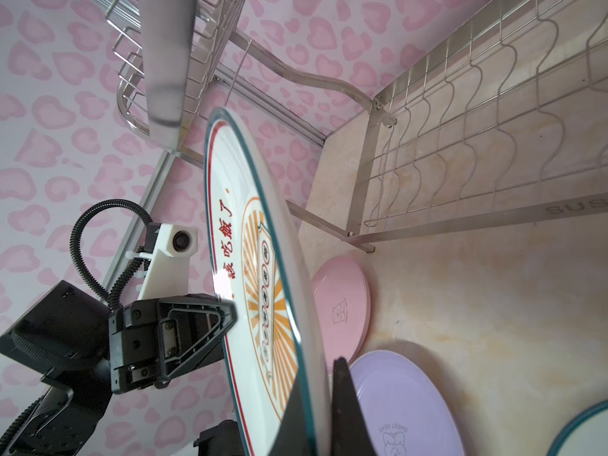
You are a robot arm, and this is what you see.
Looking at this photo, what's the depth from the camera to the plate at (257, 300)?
16.0 cm

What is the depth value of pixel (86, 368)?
27.4 cm

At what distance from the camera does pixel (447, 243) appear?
32.8 cm

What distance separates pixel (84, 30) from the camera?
64.6 cm

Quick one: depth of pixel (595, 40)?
25.1 cm

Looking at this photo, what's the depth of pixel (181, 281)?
27.8 cm

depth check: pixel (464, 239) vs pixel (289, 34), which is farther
pixel (289, 34)

